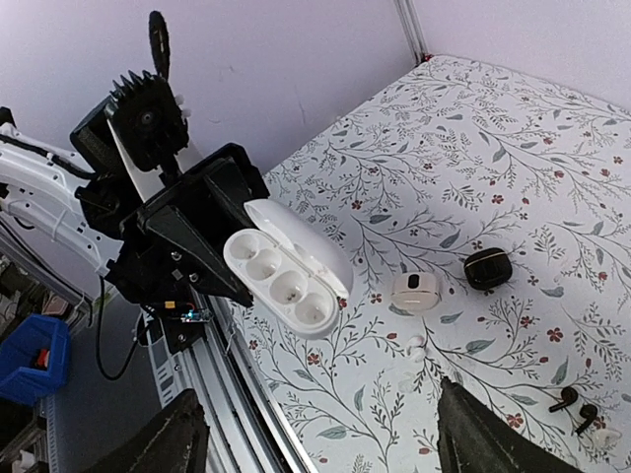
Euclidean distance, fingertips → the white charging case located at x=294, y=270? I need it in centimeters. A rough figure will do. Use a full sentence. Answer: The white charging case located at x=294, y=270 lies roughly 6 centimeters from the fingertips.
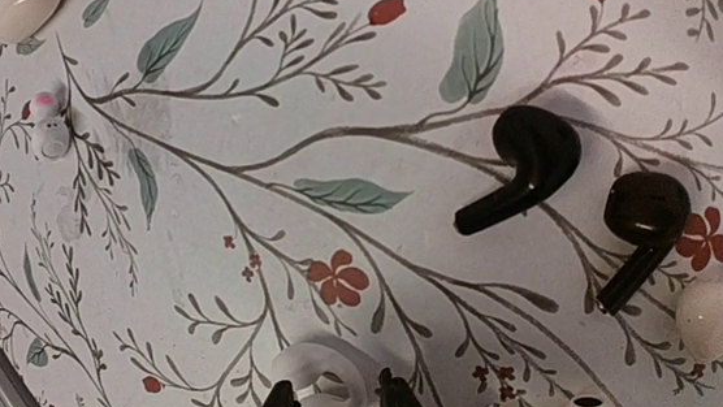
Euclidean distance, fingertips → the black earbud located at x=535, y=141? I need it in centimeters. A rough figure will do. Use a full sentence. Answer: The black earbud located at x=535, y=141 lies roughly 7 centimeters from the fingertips.
